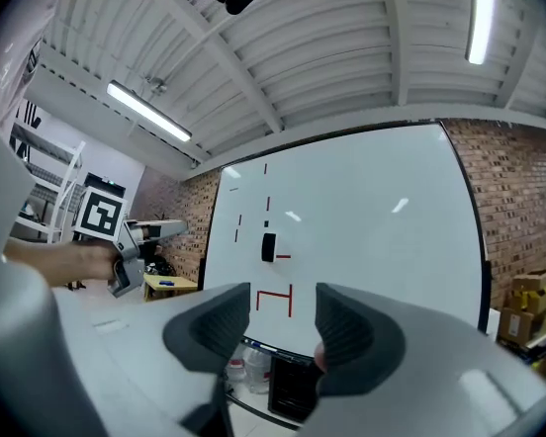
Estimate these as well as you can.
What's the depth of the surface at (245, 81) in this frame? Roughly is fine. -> Looking through the camera, the surface at (245, 81) is about 116 centimetres away.
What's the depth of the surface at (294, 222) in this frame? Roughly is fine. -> Looking through the camera, the surface at (294, 222) is about 58 centimetres away.
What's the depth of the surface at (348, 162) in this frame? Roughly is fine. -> Looking through the camera, the surface at (348, 162) is about 52 centimetres away.
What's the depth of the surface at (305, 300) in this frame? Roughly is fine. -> Looking through the camera, the surface at (305, 300) is about 48 centimetres away.
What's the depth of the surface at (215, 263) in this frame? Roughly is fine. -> Looking through the camera, the surface at (215, 263) is about 74 centimetres away.
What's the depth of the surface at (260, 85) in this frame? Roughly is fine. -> Looking through the camera, the surface at (260, 85) is about 134 centimetres away.
